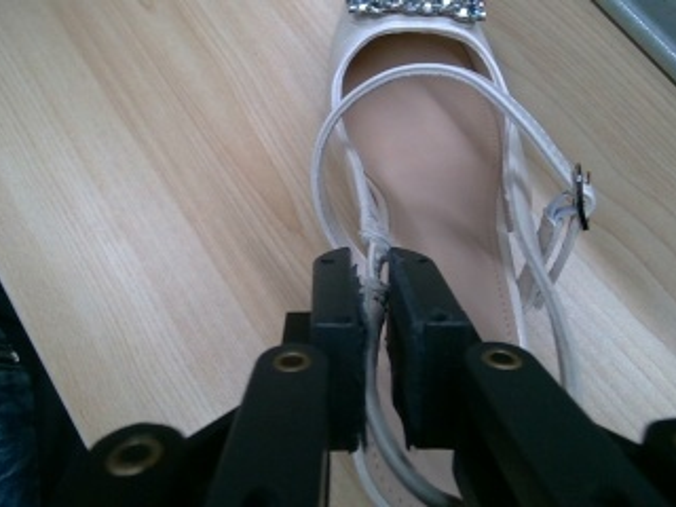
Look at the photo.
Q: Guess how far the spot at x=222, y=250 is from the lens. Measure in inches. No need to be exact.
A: About 8 in.
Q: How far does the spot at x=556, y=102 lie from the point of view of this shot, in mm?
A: About 216 mm.
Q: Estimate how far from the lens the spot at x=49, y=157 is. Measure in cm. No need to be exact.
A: About 21 cm.
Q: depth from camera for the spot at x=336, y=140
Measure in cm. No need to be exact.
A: About 20 cm.
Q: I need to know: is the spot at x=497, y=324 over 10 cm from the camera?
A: Yes.
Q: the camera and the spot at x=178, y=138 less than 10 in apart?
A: Yes.
